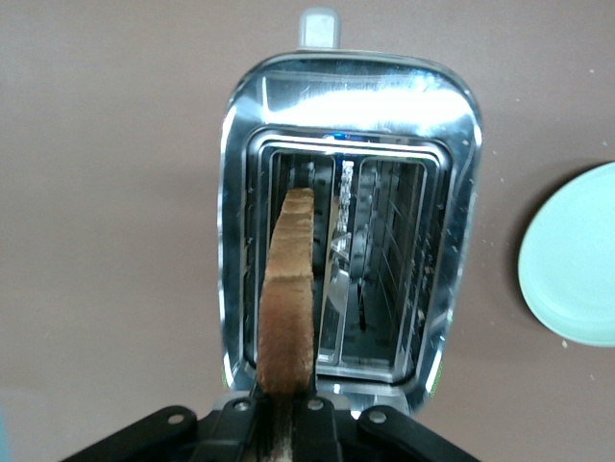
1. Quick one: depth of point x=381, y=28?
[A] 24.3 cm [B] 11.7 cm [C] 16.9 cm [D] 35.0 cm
[D]
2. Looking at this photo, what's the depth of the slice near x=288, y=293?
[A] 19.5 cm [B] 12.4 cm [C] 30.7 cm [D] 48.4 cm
[B]
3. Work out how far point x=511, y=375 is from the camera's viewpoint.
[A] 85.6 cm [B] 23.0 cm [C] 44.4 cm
[C]
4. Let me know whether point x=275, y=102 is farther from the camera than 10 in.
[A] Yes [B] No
[B]
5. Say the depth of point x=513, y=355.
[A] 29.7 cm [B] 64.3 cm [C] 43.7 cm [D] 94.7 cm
[C]
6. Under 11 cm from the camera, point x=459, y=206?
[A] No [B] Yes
[A]
